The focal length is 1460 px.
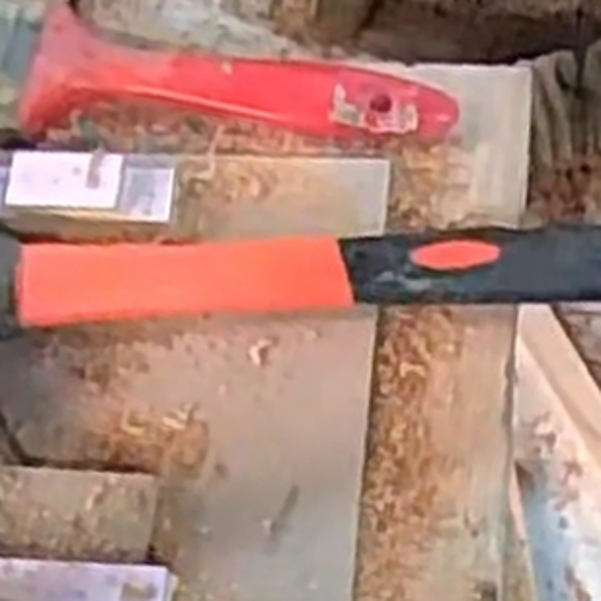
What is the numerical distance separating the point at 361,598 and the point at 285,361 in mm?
71

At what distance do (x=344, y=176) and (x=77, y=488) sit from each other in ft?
0.396

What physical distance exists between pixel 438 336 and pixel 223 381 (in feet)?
0.202

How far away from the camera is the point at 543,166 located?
964mm

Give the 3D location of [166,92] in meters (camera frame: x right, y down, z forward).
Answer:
(-0.040, -0.062, 0.448)

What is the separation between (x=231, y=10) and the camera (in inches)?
41.35

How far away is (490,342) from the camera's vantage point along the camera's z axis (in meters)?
0.409

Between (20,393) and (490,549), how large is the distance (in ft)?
0.456

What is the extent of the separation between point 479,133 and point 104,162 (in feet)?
0.360

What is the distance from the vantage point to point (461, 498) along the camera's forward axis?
392mm

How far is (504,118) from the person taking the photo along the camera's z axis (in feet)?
1.433

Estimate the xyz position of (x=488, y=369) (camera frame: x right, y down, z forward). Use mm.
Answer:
(53, 19, 407)

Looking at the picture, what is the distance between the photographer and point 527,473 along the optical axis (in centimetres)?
88.4

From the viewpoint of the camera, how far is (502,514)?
1.278ft

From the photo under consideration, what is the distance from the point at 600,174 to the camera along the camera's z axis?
958mm

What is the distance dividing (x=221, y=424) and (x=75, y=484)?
4.3 cm

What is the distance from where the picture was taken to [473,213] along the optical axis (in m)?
0.427

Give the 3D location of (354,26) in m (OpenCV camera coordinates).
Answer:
(0.037, -0.186, 1.015)
